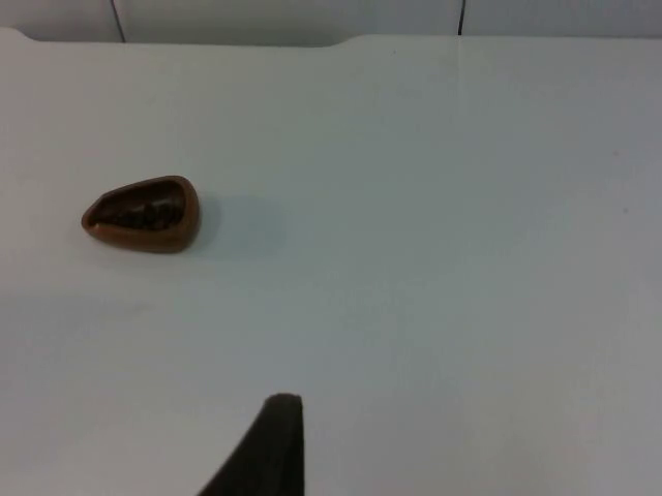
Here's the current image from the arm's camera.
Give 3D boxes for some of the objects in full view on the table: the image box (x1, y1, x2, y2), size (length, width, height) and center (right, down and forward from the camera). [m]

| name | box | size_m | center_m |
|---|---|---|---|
| brown wooden bowl | [82, 176, 200, 253] | [0.090, 0.058, 0.033] | [-0.153, -0.022, 0.517] |

